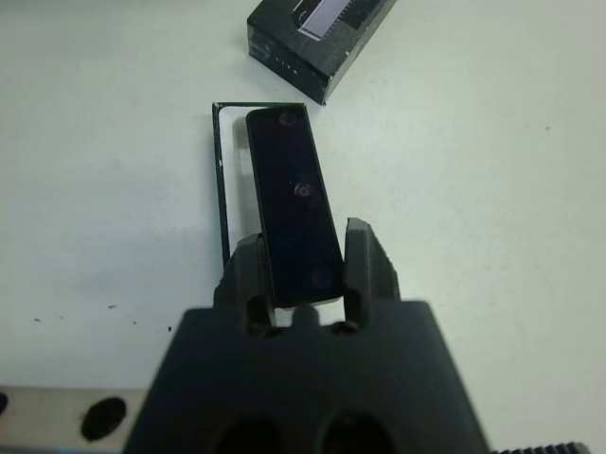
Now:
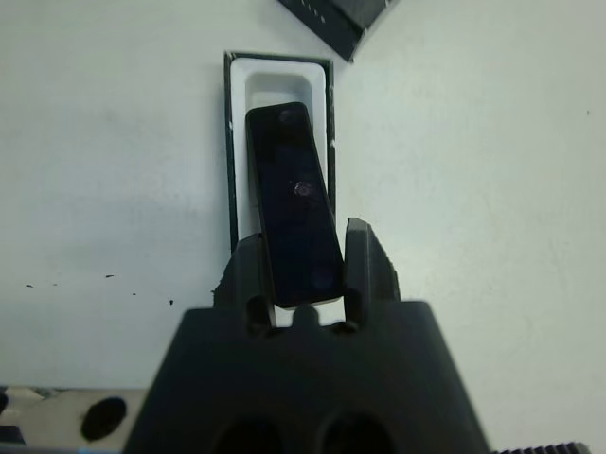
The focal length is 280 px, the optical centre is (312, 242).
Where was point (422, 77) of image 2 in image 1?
[388, 112]
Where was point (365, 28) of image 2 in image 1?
[330, 76]
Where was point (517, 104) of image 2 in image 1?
[478, 128]
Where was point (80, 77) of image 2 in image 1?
[89, 132]
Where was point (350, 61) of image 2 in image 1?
[323, 103]
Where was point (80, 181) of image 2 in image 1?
[87, 221]
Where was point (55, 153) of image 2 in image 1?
[65, 198]
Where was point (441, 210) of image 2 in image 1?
[420, 226]
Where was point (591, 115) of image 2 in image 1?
[551, 131]
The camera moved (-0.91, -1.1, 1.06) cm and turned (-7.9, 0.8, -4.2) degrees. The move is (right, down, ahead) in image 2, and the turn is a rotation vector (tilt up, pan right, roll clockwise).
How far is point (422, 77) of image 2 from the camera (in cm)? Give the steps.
In image 1: (388, 112)
Lens distortion: small
Without the rotation = (388, 112) rotated by (7.9, -0.8, 4.2) degrees = (401, 69)
Disparity in x = 401 - 422 = -21 px
Pixels from centre = 401 - 312 = 89 px
Depth = (focal length × move right - pixels from centre × move ahead) / disparity = (280 × (-0.91) - 89 × 1.06) / (-21) = (-254.8 - 94.34) / (-21) = -349.14 / (-21) = 16.6 cm
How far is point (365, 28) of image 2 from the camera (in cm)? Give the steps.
In image 1: (330, 76)
Lens distortion: small
Without the rotation = (330, 76) rotated by (7.9, -0.8, 4.2) degrees = (342, 21)
Disparity in x = 342 - 365 = -23 px
Pixels from centre = 342 - 312 = 30 px
Depth = (focal length × move right - pixels from centre × move ahead) / disparity = (280 × (-0.91) - 30 × 1.06) / (-23) = (-254.8 - 31.8) / (-23) = -286.6 / (-23) = 12.5 cm
